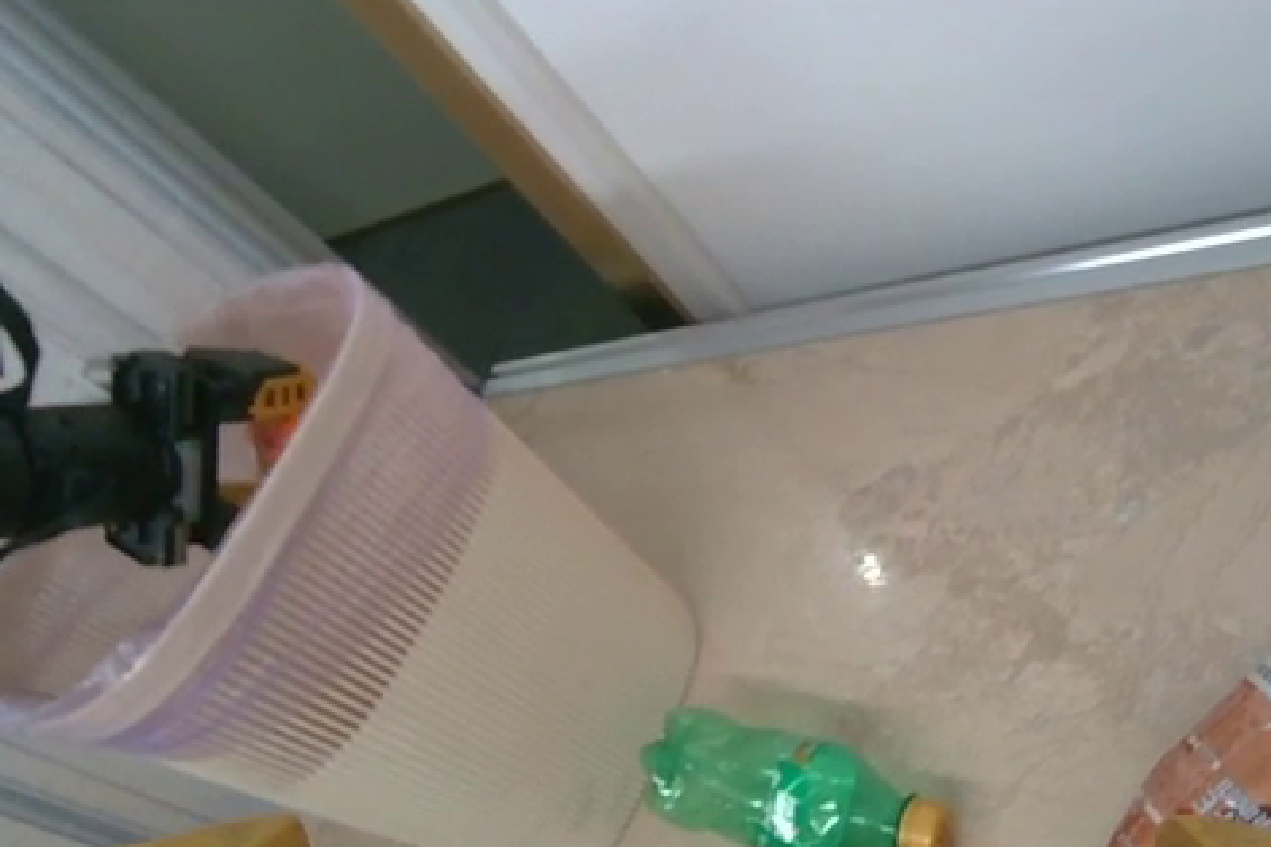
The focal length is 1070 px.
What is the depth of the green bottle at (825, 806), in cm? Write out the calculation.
True size ≈ 16.6 cm
Endpoints: (643, 749), (954, 846)
Apparent size = sqrt((954 - 643)^2 + (846 - 749)^2) = 326 px
Depth = focal length * true size / apparent size = 1070 * 16.6 / 326 = 54.5 cm
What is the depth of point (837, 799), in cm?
50.2
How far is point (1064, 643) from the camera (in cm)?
52.9
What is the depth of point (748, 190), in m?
0.809
